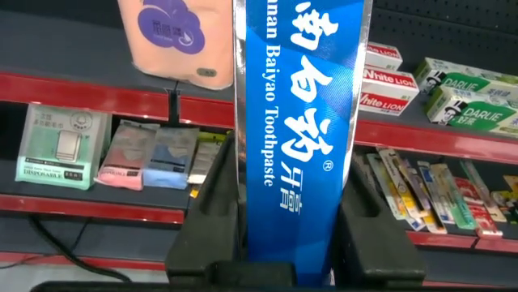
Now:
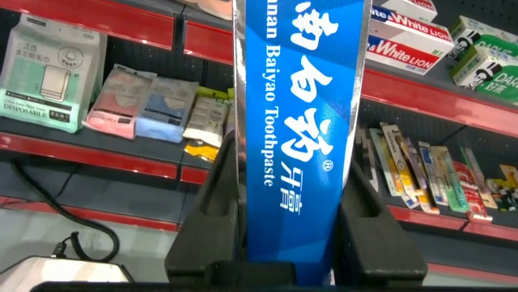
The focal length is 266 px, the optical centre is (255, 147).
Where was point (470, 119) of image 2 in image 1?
[449, 150]
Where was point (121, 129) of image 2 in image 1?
[130, 181]
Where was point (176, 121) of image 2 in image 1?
[180, 168]
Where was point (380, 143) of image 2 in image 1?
[379, 168]
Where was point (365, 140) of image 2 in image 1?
[363, 166]
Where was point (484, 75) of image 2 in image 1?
[453, 111]
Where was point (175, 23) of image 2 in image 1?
[169, 98]
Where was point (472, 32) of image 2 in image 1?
[437, 72]
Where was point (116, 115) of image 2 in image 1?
[125, 169]
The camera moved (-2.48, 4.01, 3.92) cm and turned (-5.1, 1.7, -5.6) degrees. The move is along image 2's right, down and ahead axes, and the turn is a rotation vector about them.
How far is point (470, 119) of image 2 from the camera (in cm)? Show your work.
Match in image 1: (449, 150)
Lens distortion: small
With the camera's turn undone = (449, 150) rotated by (5.1, -1.7, 5.6) degrees = (437, 145)
Parallax in x = 437 − 470 = -33 px
Pixels from centre = 437 − 255 = 182 px
Depth = (focal length × move right − pixels from centre × move ahead) ÷ parallax = (266 × (-2.48) − 182 × 3.92) ÷ (-33) = (-659.68 − 713.44) ÷ (-33) = -1373.12 ÷ (-33) = 41.6 cm
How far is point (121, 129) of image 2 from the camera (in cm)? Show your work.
Match in image 1: (130, 181)
Lens distortion: small
With the camera's turn undone = (130, 181) rotated by (5.1, -1.7, 5.6) degrees = (119, 145)
Parallax in y = 145 − 129 = 16 px
Pixels from centre = 145 − 147 = -2 px
Depth = (focal length × move down − pixels from centre × move ahead) ÷ parallax = (266 × 4.01 − (-2) × 3.92) ÷ 16 = (1066.66 − (-7.84)) ÷ 16 = 1074.5 ÷ 16 = 67.2 cm
